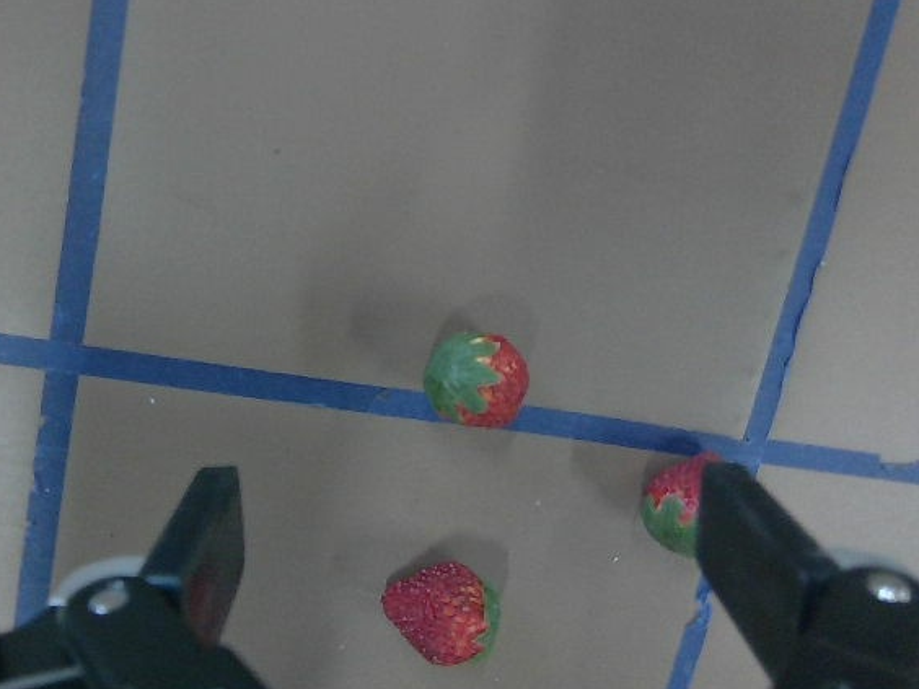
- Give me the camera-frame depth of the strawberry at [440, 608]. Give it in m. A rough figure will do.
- Close to 0.25 metres.
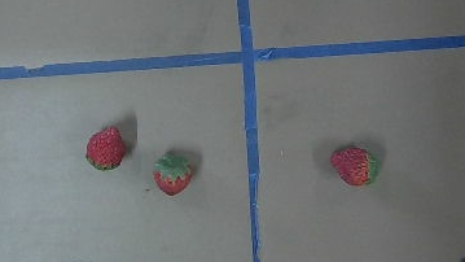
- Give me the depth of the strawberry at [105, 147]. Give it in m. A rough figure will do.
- Close to 0.49 metres.
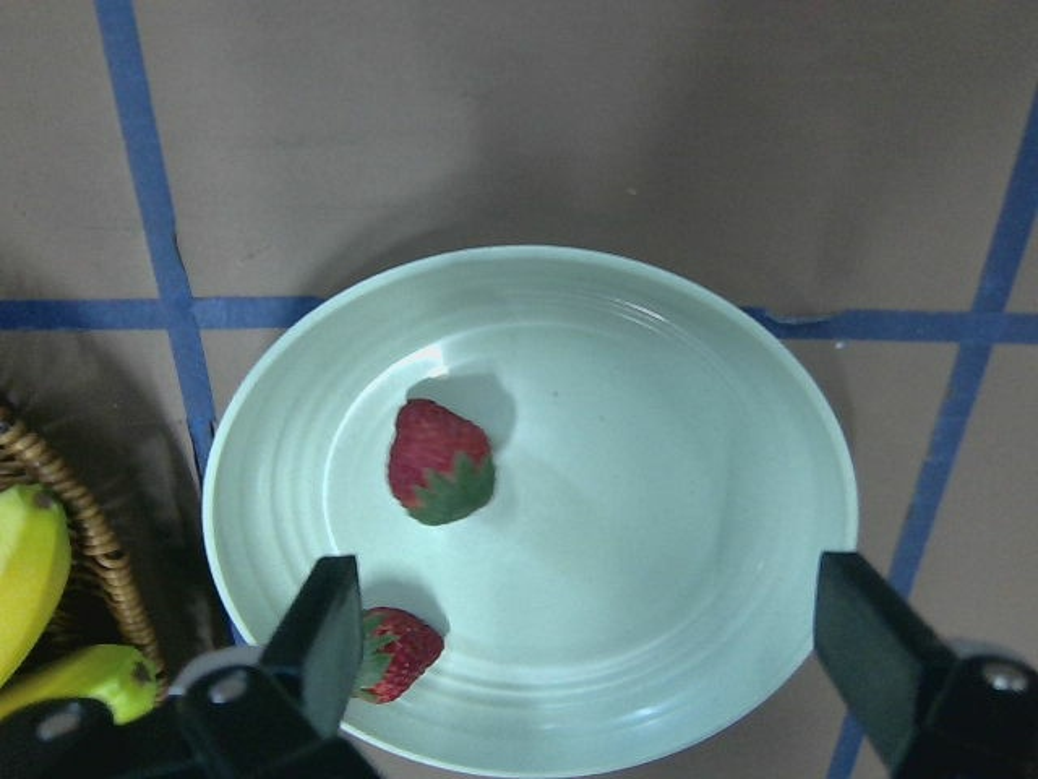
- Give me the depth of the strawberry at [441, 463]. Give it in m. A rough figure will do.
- Close to 0.22 metres.
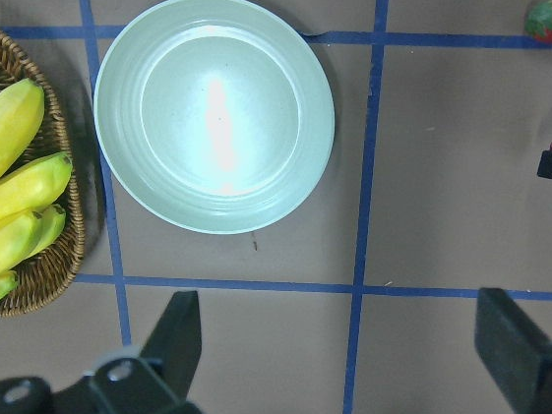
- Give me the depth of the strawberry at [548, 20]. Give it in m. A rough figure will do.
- Close to 0.34 metres.
